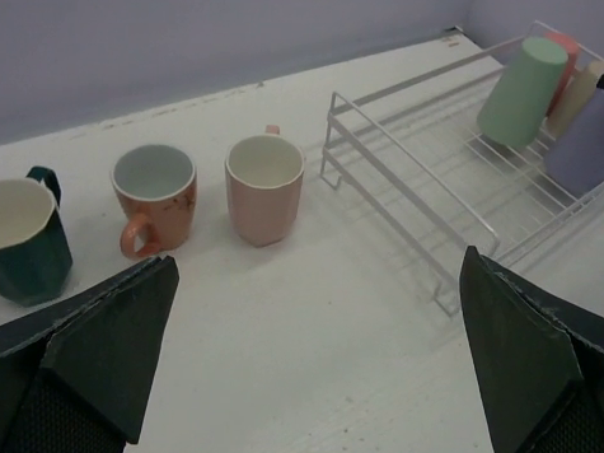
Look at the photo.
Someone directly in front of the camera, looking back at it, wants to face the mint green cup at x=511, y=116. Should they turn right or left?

left

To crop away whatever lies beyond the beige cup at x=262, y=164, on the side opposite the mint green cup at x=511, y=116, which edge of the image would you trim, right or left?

left

